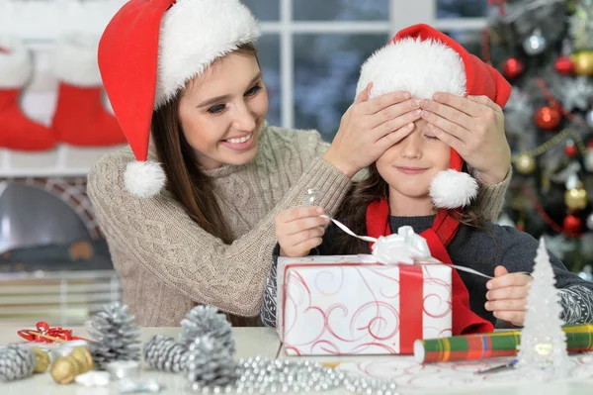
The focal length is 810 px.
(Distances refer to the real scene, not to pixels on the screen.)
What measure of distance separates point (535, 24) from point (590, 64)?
0.88 ft

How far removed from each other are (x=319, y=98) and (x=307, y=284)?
105 inches

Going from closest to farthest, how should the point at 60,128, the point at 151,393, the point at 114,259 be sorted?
the point at 151,393, the point at 114,259, the point at 60,128

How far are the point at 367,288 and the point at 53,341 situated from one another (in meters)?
0.53

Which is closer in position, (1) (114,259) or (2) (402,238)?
(2) (402,238)

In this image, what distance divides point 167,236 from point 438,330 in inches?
27.1

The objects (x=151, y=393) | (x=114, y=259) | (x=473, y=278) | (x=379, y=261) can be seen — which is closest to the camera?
(x=151, y=393)

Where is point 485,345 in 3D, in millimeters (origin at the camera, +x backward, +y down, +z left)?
(-1136, 205, -264)

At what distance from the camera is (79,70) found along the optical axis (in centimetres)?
337

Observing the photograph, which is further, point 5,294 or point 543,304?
point 5,294

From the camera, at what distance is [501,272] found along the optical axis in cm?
124

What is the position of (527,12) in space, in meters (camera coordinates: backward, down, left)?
(-3.20, -0.72, -0.90)

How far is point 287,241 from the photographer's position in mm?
1344

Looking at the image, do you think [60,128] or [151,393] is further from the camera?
[60,128]

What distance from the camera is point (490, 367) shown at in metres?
1.11

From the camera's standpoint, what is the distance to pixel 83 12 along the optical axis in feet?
11.4

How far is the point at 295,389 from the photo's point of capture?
103 centimetres

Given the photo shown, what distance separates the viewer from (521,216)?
327 cm

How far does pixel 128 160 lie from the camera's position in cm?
186

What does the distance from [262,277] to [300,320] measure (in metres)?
0.38

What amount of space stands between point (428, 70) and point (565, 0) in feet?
6.45

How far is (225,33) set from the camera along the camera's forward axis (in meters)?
1.74

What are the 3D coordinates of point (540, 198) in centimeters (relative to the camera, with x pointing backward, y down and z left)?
(-325, 0, -97)
